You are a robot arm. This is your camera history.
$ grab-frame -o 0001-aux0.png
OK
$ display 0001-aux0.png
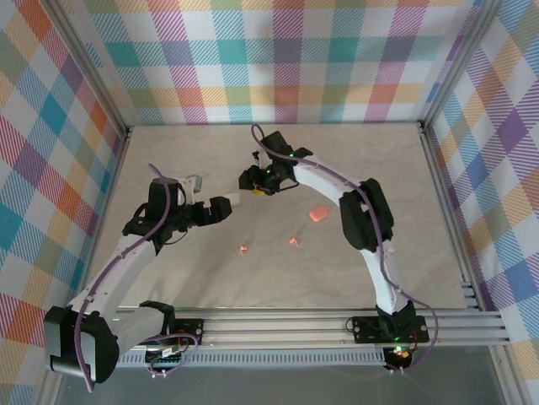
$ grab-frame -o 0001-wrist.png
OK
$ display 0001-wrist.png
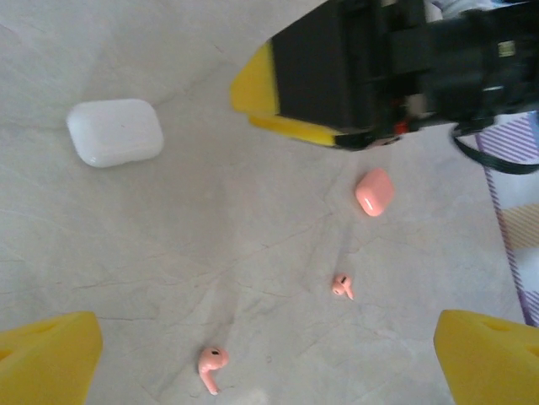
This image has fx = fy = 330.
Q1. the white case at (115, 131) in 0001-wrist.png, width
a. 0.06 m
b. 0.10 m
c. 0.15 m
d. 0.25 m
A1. a

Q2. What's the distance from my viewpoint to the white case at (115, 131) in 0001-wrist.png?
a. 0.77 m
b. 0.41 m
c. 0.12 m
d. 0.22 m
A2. d

